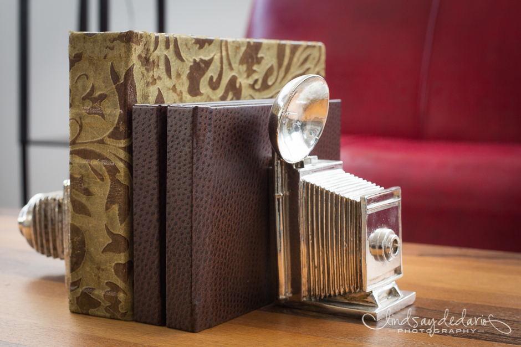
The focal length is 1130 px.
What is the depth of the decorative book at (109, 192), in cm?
102.0
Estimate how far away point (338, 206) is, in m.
1.03
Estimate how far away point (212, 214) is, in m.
1.00
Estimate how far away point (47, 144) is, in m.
2.99
